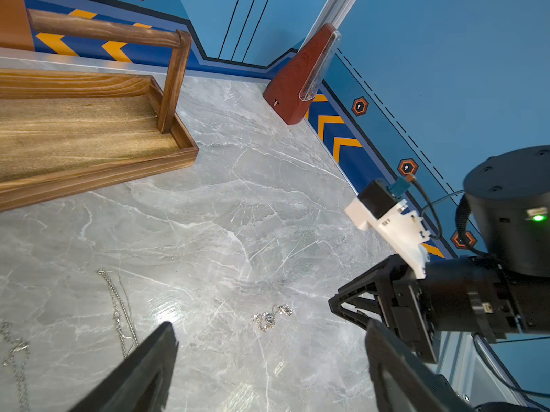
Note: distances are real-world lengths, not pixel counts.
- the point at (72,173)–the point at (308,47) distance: 48.0 centimetres
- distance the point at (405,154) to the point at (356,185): 15.0 centimetres
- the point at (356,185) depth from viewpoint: 68.0 centimetres
